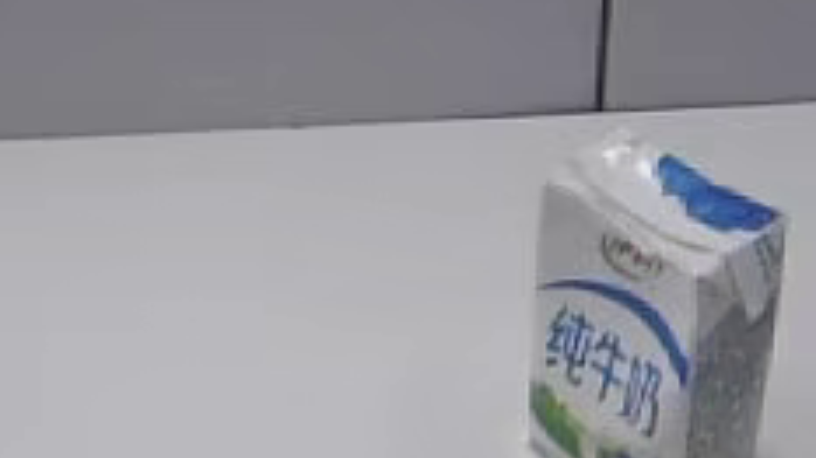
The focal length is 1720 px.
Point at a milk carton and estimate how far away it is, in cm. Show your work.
Location: (656, 263)
Opposite edges: (537, 324), (769, 355)
Size in pixels = sqrt((769 - 537)^2 + (355 - 324)^2) = 234 px
True size: about 6.8 cm
Distance from the camera = focal length * true size / size in pixels = 1720 * 6.8 / 234 = 50.0 cm
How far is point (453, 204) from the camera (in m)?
0.638
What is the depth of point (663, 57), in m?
0.683
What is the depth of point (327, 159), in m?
0.658
